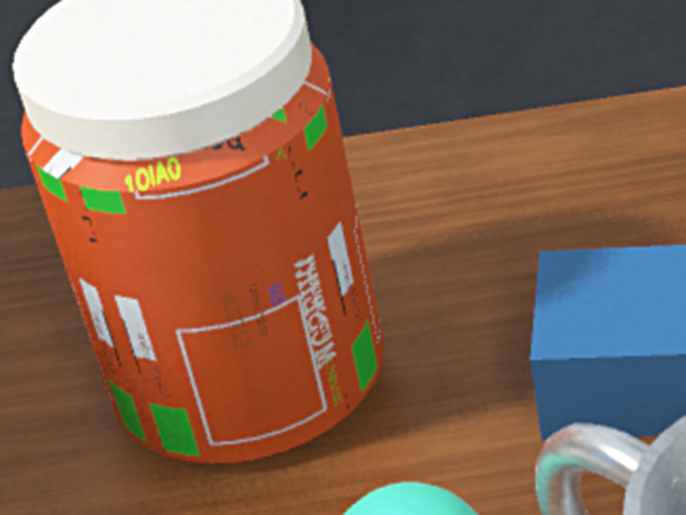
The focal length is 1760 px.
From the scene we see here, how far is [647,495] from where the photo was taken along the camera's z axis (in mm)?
342

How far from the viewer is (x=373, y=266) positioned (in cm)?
53.5

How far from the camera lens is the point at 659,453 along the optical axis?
34.4 centimetres

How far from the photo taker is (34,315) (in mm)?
544

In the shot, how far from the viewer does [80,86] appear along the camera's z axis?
16.47 inches
